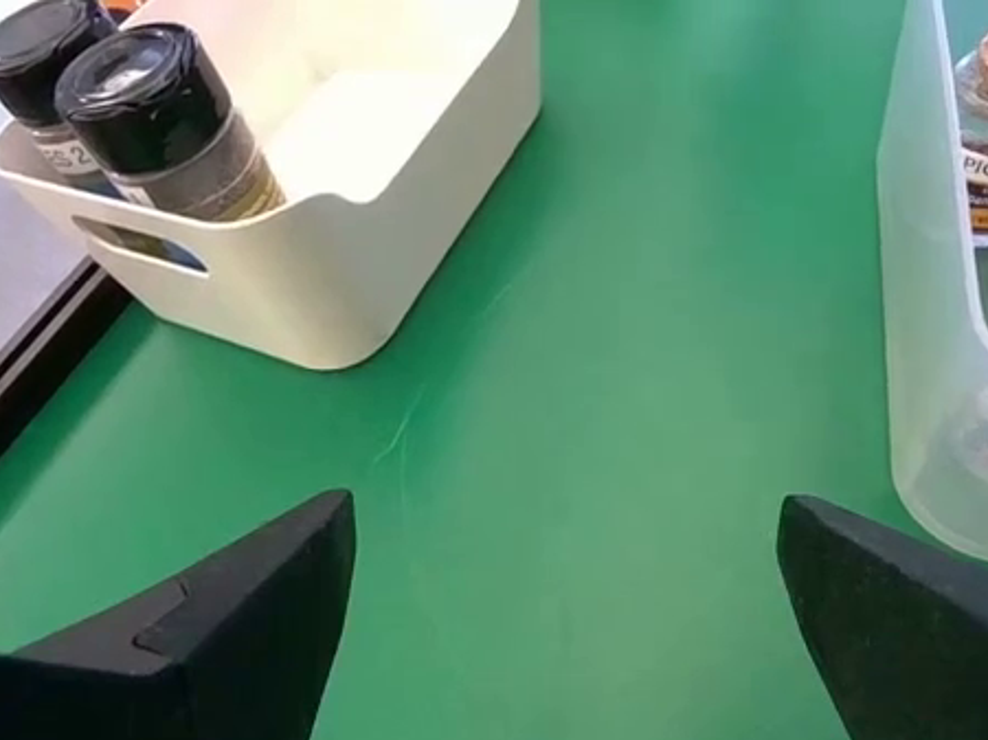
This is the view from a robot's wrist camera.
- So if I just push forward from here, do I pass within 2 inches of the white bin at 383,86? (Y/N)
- N
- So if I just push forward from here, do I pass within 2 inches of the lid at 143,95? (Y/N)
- N
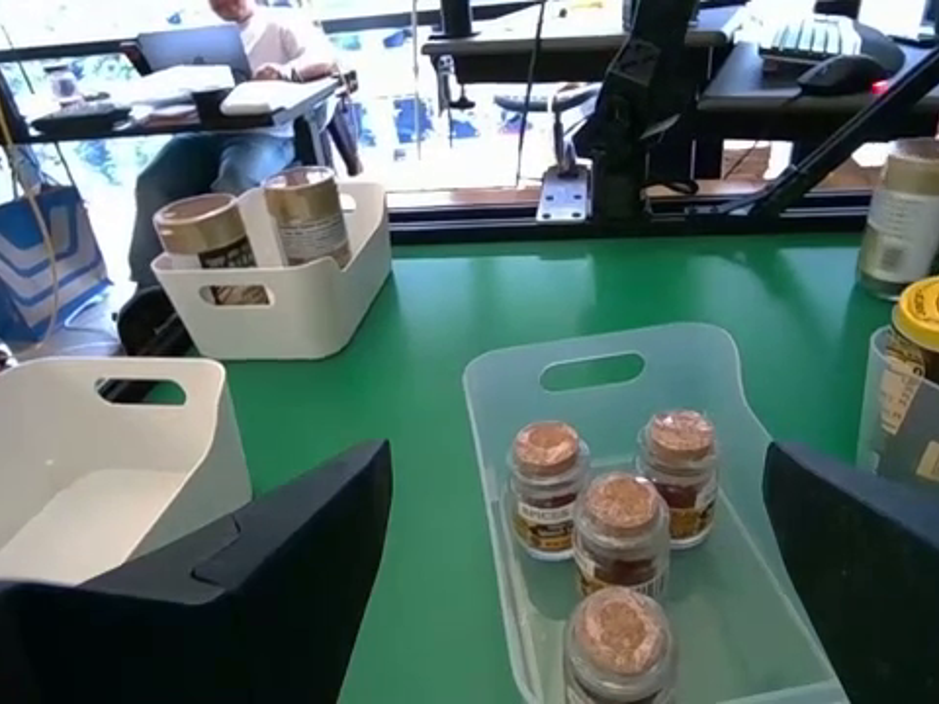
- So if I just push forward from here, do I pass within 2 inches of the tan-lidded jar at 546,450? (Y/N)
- N
